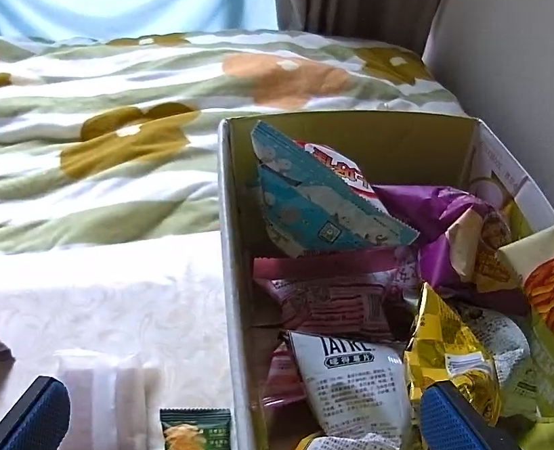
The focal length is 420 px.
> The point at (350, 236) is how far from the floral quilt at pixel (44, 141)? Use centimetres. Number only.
78.4
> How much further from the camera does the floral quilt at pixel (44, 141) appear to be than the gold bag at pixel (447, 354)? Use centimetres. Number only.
57.4
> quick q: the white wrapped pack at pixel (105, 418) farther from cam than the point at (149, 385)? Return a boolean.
false
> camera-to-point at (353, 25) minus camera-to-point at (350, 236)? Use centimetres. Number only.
99.8
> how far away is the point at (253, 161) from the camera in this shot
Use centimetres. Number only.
34.3
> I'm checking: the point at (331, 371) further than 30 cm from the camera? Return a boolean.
false
